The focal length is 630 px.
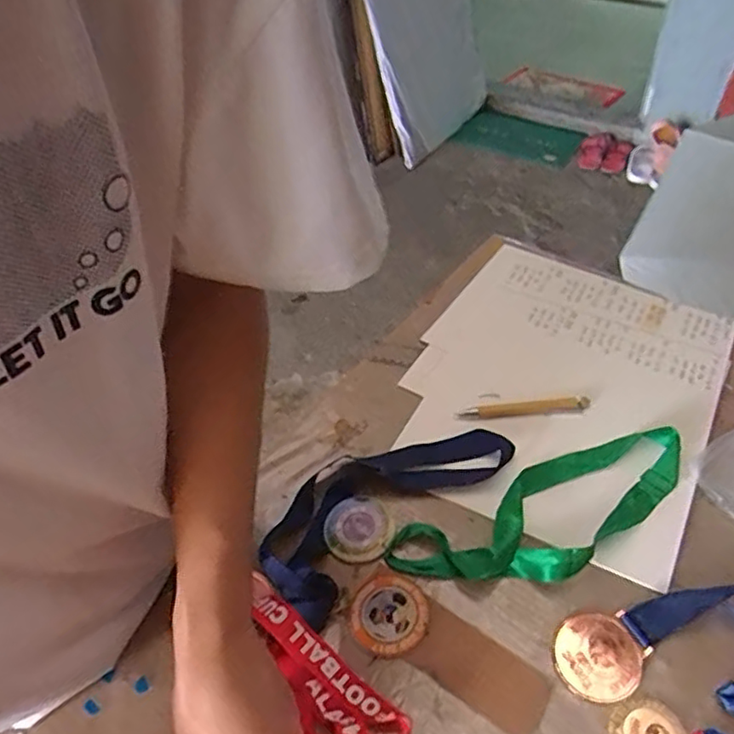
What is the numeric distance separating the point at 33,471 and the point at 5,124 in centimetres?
16.6

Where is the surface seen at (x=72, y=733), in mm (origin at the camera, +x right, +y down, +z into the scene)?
(-210, 263, 458)

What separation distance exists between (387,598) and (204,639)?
6.29 inches

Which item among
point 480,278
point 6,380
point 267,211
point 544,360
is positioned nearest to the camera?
point 6,380

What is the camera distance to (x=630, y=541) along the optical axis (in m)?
0.511

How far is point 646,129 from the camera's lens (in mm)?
2342

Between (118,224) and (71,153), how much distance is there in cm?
3.4

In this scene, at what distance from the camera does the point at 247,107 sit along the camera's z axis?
276mm

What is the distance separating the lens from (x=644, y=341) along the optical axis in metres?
0.664

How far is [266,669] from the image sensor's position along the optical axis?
1.318 ft

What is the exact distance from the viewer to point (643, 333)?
2.209 ft

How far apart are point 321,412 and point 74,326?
0.377 m

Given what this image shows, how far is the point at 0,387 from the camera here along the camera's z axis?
0.828ft

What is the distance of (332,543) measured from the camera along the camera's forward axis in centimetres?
53.4

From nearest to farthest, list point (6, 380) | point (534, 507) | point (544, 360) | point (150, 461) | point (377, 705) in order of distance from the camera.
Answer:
1. point (6, 380)
2. point (150, 461)
3. point (377, 705)
4. point (534, 507)
5. point (544, 360)

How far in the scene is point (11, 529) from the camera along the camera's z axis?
32.7 cm

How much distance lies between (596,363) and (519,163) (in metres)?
1.968

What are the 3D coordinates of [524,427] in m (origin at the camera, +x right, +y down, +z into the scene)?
(0.166, 0.064, 0.652)

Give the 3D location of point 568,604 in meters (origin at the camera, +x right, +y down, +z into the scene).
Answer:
(0.157, 0.185, 0.482)

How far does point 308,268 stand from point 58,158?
139 millimetres

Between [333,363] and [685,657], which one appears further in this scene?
[333,363]

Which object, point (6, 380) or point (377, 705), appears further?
point (377, 705)

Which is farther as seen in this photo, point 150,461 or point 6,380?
point 150,461
